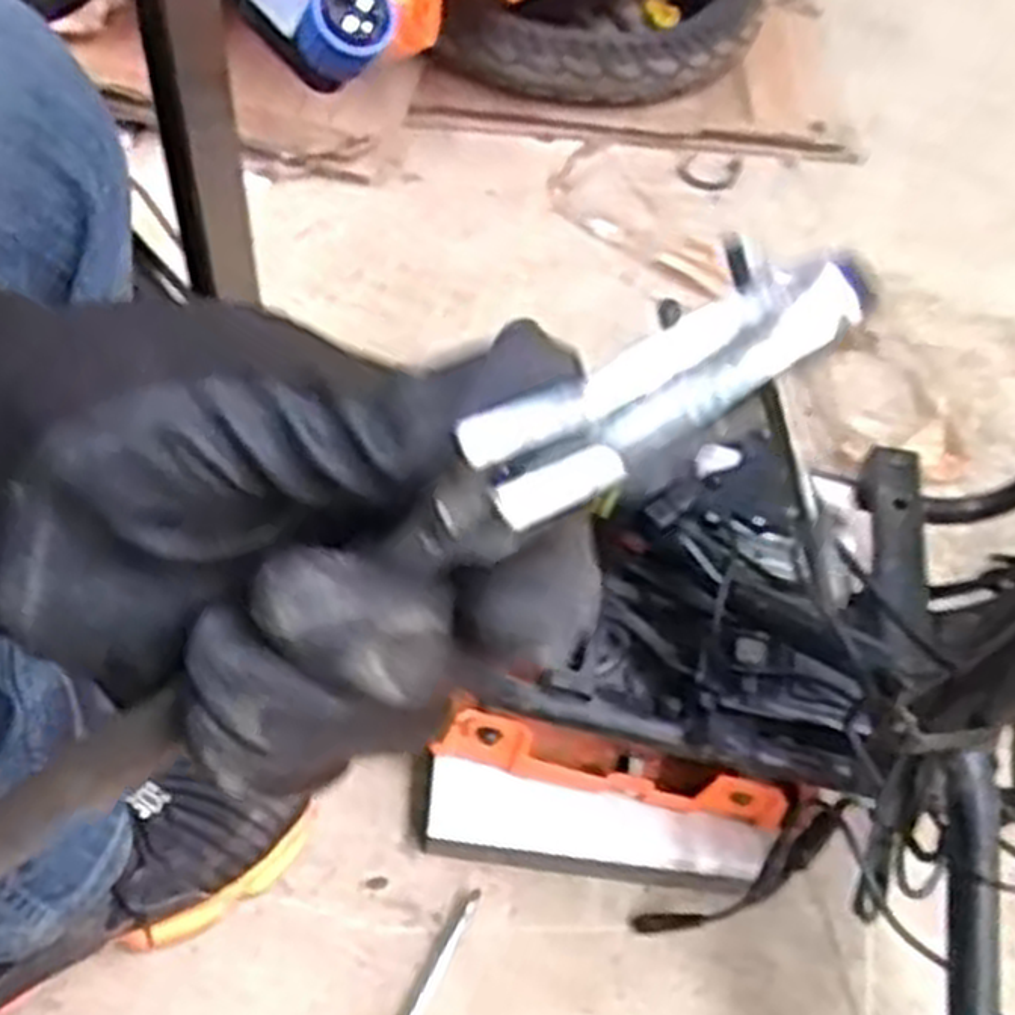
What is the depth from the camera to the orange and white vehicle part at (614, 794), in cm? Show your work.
Opposite edges: (413, 771), (778, 832)
Actual size across the view ≈ 20.5 cm
Apparent size = √((778 − 413)² + (832 − 771)²) = 370 px
Focal length ≈ 1210 px
Depth = focal length × actual size / apparent size = 1210 × 20.5 / 370 = 67.0 cm
